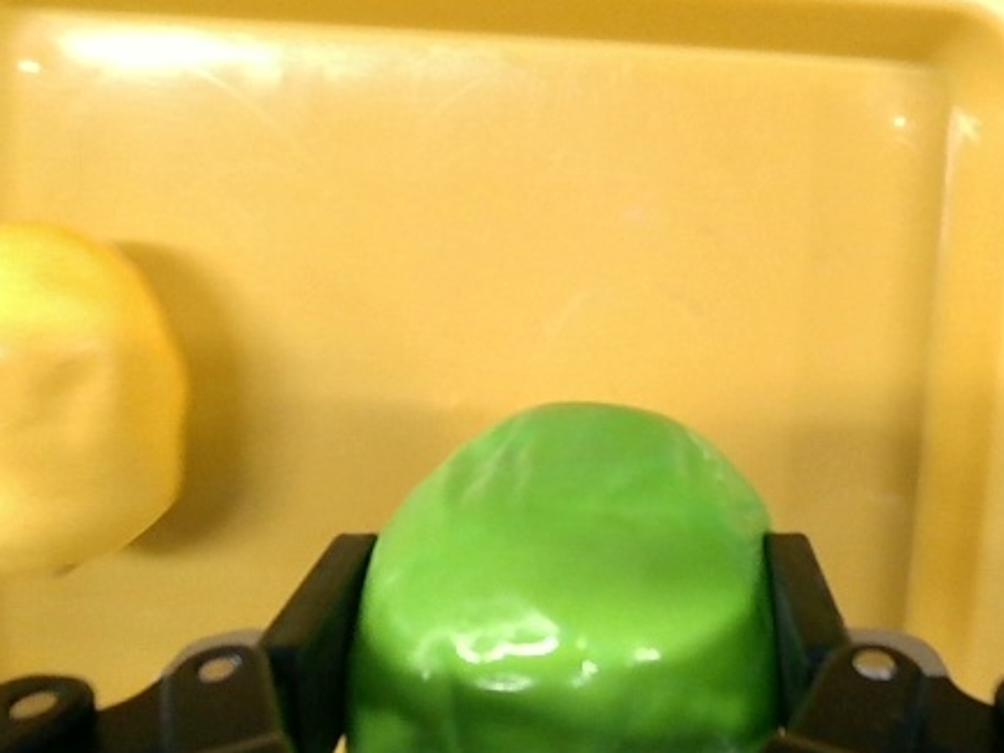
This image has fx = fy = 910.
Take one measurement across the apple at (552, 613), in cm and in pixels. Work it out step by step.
True size ~ 6.0 cm
Edges: (359, 613), (772, 613)
Apparent size = 772 - 359 = 413 px
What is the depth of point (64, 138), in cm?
25.9
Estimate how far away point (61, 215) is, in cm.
26.1
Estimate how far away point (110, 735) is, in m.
0.107
